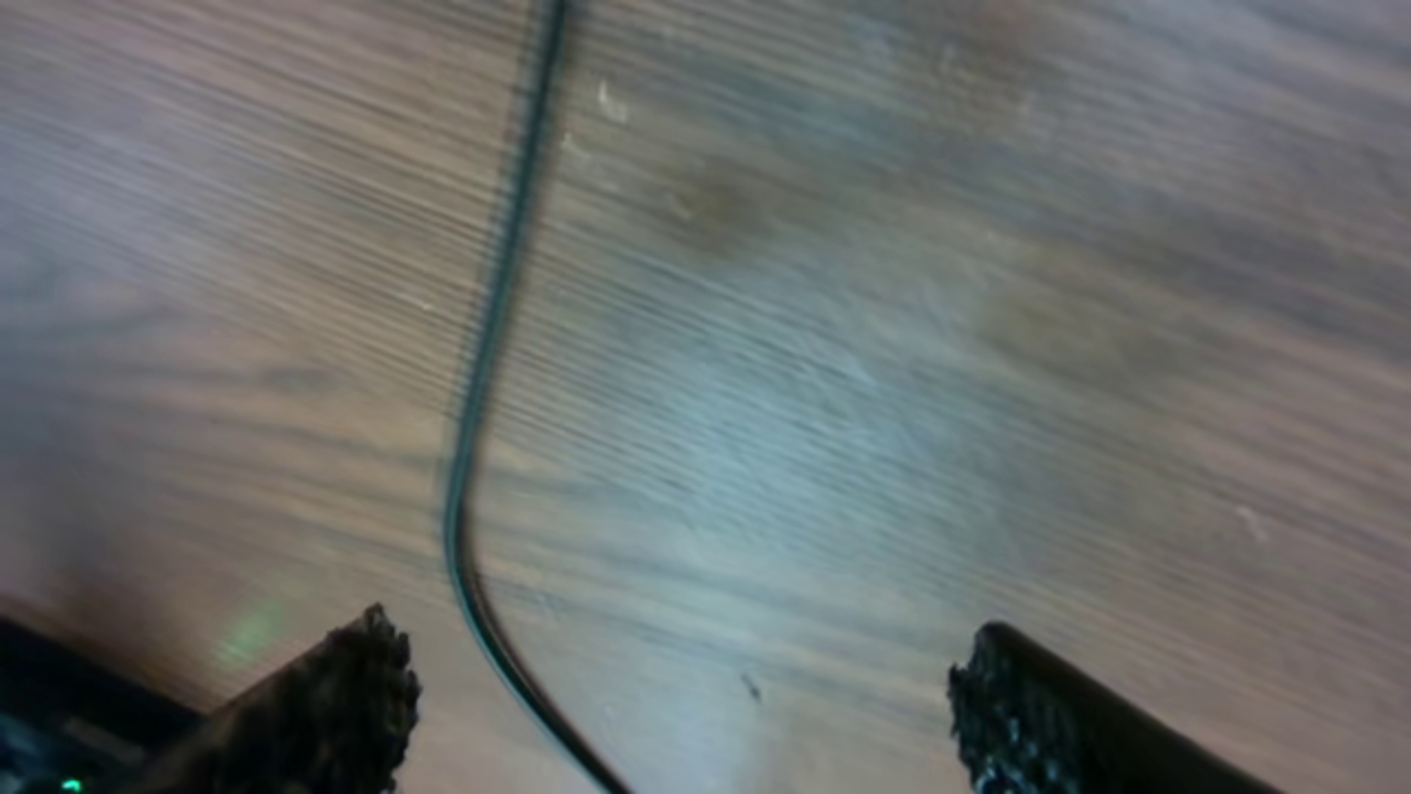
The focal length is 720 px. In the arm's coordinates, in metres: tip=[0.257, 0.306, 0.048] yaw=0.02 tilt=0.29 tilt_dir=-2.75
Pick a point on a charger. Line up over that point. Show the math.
Charger: pixel (481, 373)
Where the gripper would land: (776, 436)
Offset right in the image ≈ -0.065 m
Offset up in the image ≈ 0.003 m
Image right, in the arm's axes = (cos(yaw), sin(yaw)) = (cos(0.02), sin(0.02)) = (1.000, 0.020)
Image up, in the arm's axes = (-sin(yaw), cos(yaw)) = (-0.020, 1.000)
Move = offset right × image right + offset up × image up = -0.065 × (1.000, 0.020) + 0.003 × (-0.020, 1.000) = (-0.065, 0.002) m
Goal = tip + move = (0.257, 0.306) + (-0.065, 0.002) = (0.192, 0.308) m
Length of the move = √((-0.065)² + 0.002²) = 0.065 m
Lined up before moving (within 0.02 m)? 0.065 ≥ 0.02, so no
